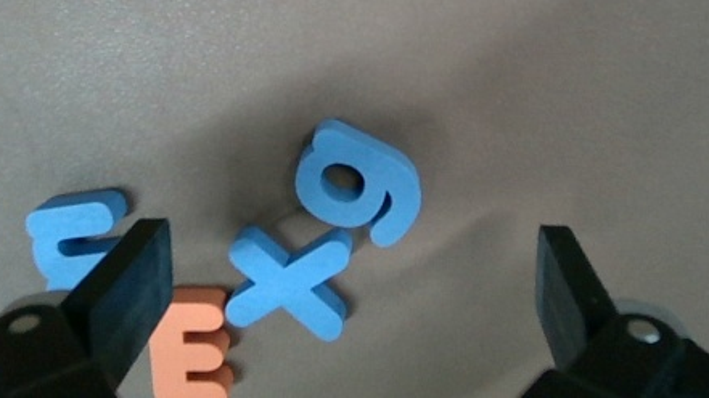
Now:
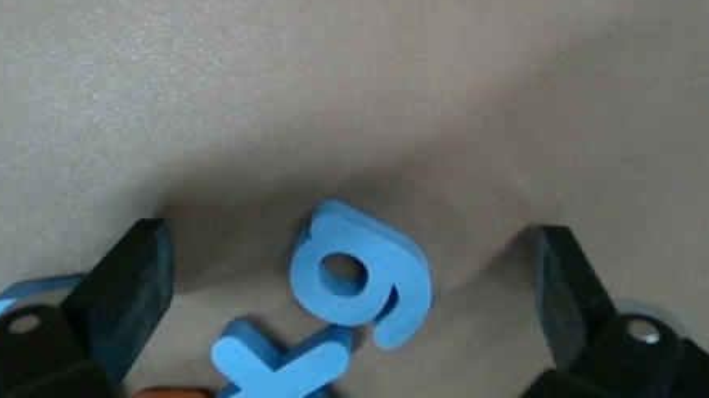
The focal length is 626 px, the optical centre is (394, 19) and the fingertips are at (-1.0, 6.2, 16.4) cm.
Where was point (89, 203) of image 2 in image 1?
[115, 125]
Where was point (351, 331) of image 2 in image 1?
[350, 231]
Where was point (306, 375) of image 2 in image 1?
[313, 270]
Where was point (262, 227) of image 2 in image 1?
[270, 142]
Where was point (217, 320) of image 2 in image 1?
[233, 224]
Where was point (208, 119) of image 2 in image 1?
[219, 49]
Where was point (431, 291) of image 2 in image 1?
[421, 196]
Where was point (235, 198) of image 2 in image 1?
[246, 117]
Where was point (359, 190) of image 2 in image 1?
[356, 107]
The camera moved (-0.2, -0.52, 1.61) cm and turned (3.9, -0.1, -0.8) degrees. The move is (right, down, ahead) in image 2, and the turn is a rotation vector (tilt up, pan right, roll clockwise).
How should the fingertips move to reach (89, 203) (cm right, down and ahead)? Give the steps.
Same point in image 1: (115, 125)
Lens distortion: small
Corrected for the turn = (115, 125) rotated by (-3.9, 0.1, 0.8) degrees = (111, 165)
Shift in y = 165 - 203 = -38 px
Pixels from centre = 165 - 19 = 146 px
Depth = (focal length · move down - pixels from centre · move ahead) / shift = (626 · (-0.52) - 146 · 1.61) / (-38) = (-325.52 - 235.06) / (-38) = -560.58 / (-38) = 14.8 cm
Right of the camera = (x - centre x) · depth / focal length = (89 - 394) · 14.8 / 626 = -7.2 cm
Down from the camera = (y - centre y) · depth / focal length = (203 - 19) · 14.8 / 626 = 4.4 cm
Offset = (right, down, depth) - fingertips = (-7.2, 4.4, 14.8) - (-1.0, 6.2, 16.4) = (-6.2, -1.8, -1.6) cm
Between the fingers? no
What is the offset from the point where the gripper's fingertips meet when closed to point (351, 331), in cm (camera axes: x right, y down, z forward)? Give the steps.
Same point in image 1: (350, 231)
Lens distortion: small
Corrected for the turn = (350, 231) rotated by (-3.9, 0.1, 0.8) degrees = (347, 279)
Shift in y = 279 - 331 = -52 px
Pixels from centre = 279 - 19 = 260 px
Depth = (focal length · move down - pixels from centre · move ahead) / shift = (626 · (-0.52) - 260 · 1.61) / (-52) = (-325.52 - 418.6) / (-52) = -744.12 / (-52) = 14.3 cm
Right of the camera = (x - centre x) · depth / focal length = (351 - 394) · 14.3 / 626 = -1.0 cm
Down from the camera = (y - centre y) · depth / focal length = (331 - 19) · 14.3 / 626 = 7.1 cm
Offset = (right, down, depth) - fingertips = (-1.0, 7.1, 14.3) - (-1.0, 6.2, 16.4) = (0.0, 0.9, -2.1) cm
Between the fingers? yes
